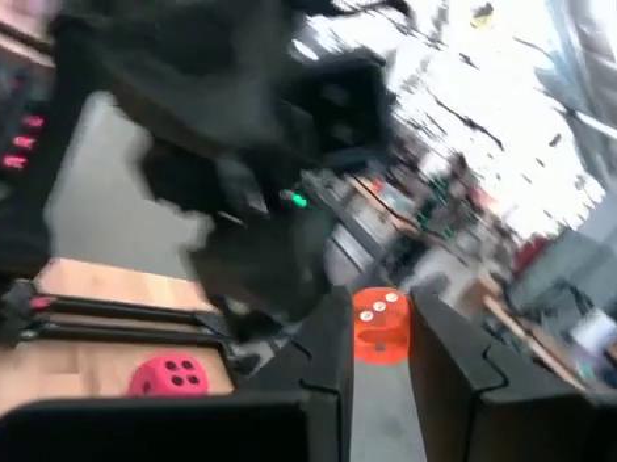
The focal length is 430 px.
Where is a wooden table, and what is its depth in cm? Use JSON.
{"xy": [3, 374], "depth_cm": 51.0}
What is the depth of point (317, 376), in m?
0.063
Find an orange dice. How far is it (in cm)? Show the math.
Position in the image: (381, 326)
Endpoints: (382, 288), (382, 364)
Apparent size = 364 - 288 = 76 px
Real size ≈ 1.8 cm
Distance = focal length * real size / apparent size = 430 * 1.8 / 76 = 10.2 cm
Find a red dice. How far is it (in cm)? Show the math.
Position in the image: (170, 376)
Endpoints: (133, 374), (206, 374)
Apparent size = 206 - 133 = 73 px
Real size ≈ 9.5 cm
Distance = focal length * real size / apparent size = 430 * 9.5 / 73 = 56.0 cm
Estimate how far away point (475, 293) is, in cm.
432.6
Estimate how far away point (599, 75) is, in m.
3.740
